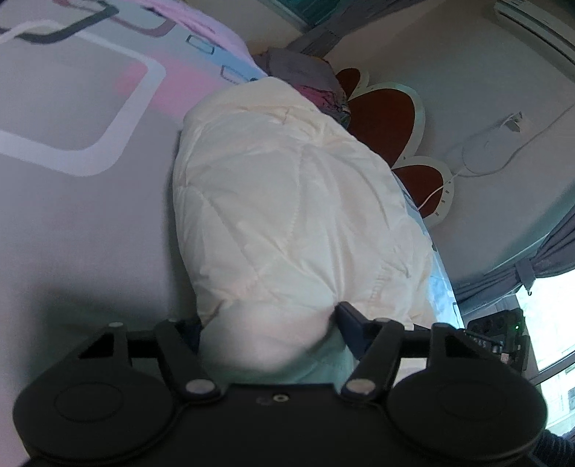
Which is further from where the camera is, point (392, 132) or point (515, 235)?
point (392, 132)

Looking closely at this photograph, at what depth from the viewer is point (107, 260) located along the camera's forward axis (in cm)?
14.5

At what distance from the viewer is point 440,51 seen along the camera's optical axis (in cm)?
132.2

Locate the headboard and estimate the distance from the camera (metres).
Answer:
[383,117], 1.468 metres

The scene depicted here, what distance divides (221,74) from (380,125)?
1.299 metres

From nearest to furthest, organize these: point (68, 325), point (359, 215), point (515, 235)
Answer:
point (68, 325) < point (359, 215) < point (515, 235)

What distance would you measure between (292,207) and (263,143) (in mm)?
57

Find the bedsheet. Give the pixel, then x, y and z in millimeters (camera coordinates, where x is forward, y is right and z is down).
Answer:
(68,221), at (133, -139, -9)

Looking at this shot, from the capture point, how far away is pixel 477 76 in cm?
111.1

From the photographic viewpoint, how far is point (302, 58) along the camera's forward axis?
148.9 cm

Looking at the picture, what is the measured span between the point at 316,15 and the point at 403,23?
27.34 inches

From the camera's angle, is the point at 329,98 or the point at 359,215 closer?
the point at 359,215

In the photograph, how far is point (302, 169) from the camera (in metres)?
0.185

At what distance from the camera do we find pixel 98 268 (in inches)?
5.42

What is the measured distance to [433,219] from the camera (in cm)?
118.1

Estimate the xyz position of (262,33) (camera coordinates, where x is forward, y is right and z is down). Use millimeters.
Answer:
(1506, -159, -1373)

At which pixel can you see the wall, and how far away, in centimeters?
[489,87], 105.3 centimeters

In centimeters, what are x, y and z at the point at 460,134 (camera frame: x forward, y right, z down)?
(117.8, 91.7, -53.6)

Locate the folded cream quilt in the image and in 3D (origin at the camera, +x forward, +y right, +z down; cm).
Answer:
(288, 214), at (16.2, 0.1, -1.1)

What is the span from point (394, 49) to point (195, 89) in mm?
1960

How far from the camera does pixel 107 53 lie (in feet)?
0.765
